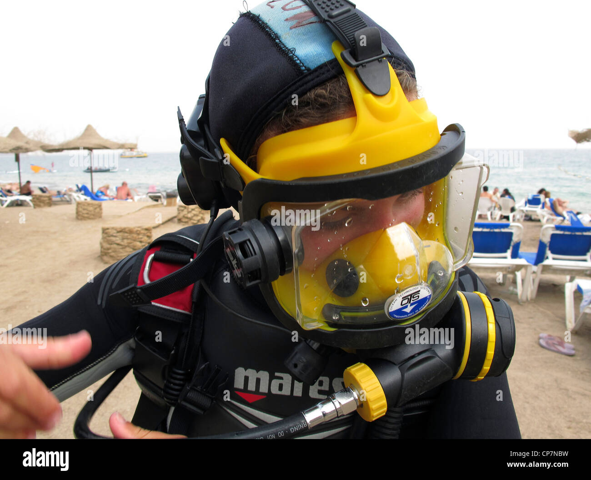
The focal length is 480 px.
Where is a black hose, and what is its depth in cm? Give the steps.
Position in the image: (269, 430)
Opposite edges: (192, 438), (307, 424)
Apparent span = √((307 - 192)² + (438 - 424)²) = 116 px
Actual span ≈ 9.0 cm
Distance = focal length · actual span / apparent span = 480 · 9.0 / 116 = 37.2 cm
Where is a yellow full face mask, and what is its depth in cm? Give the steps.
Position in the image: (360, 219)
Opposite edges: (291, 325), (426, 106)
Apparent span = √((426 - 291)² + (325 - 106)²) = 257 px
Actual span ≈ 21.8 cm
Distance = focal length · actual span / apparent span = 480 · 21.8 / 257 = 40.7 cm
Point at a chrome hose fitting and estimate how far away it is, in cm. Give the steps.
Position in the image: (333, 407)
Opposite edges: (305, 420), (358, 395)
Apparent span = √((358 - 305)² + (420 - 395)²) = 59 px
Actual span ≈ 4.7 cm
Distance = focal length · actual span / apparent span = 480 · 4.7 / 59 = 38.2 cm
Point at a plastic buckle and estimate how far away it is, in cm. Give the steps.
Position in the image: (202, 389)
Opposite edges: (187, 409), (219, 367)
Apparent span = √((219 - 187)² + (409 - 367)²) = 53 px
Actual span ≈ 5.2 cm
Distance = focal length · actual span / apparent span = 480 · 5.2 / 53 = 47.1 cm
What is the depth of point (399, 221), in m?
0.42
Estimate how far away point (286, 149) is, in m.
0.39
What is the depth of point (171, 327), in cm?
49.8
